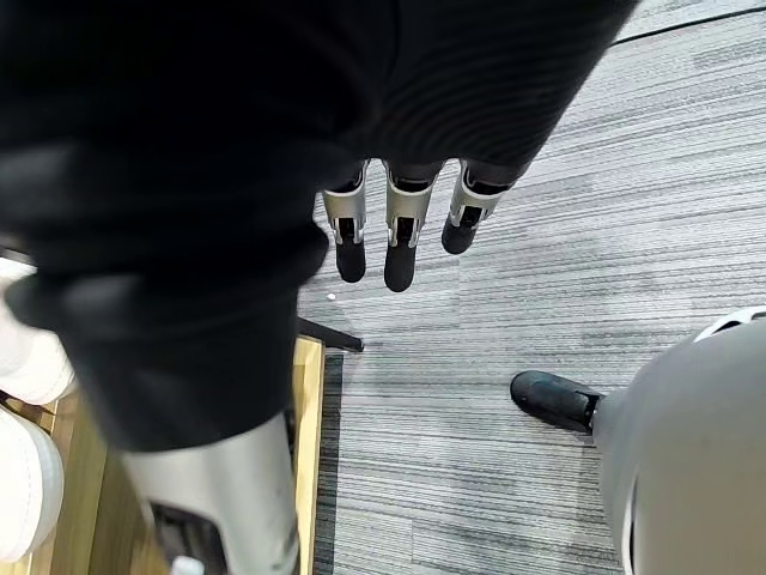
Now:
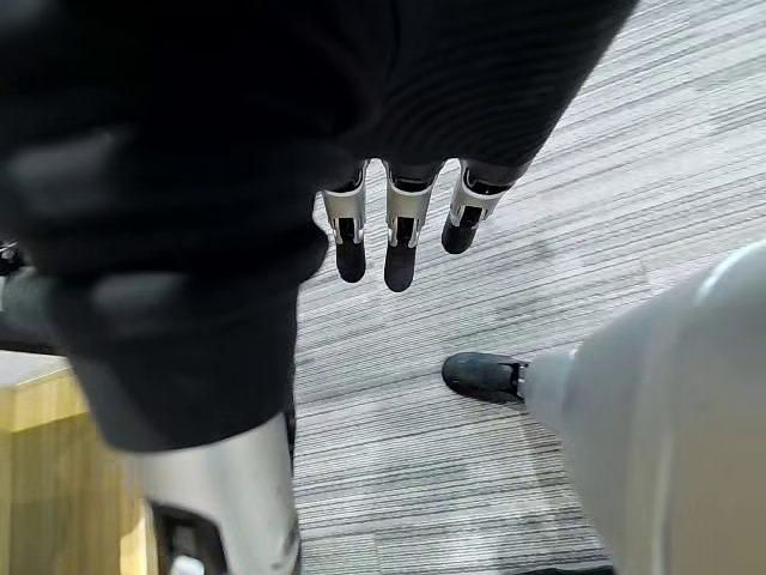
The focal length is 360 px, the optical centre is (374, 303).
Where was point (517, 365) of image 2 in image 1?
[595, 398]
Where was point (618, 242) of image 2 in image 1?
[738, 292]
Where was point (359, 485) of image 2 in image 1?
[405, 472]
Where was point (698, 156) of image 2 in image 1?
out of view
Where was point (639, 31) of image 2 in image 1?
out of view
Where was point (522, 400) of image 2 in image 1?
[590, 432]
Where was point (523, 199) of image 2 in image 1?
[638, 224]
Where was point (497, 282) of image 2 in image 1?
[589, 307]
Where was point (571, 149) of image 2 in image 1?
[706, 179]
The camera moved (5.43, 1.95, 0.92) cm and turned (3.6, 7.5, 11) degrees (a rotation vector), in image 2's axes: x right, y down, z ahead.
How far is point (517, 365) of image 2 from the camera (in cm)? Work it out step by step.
Match in image 1: (595, 398)
Lens distortion: small
Corrected for the turn = (595, 398) rotated by (-3.6, -7.5, -11) degrees = (552, 377)
Disparity in x = 552 - 517 = 35 px
Pixels from centre = 552 - 374 = 178 px
Depth = (focal length * move right - pixels from centre * move ahead) / disparity = (360 * 5.43 - 178 * 0.92) / 35 = (1954.8 - 163.76) / 35 = 1791.04 / 35 = 51.2 cm
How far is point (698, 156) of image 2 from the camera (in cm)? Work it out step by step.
Match in image 1: out of view, so can't triangulate
Depth ~ 51.7 cm
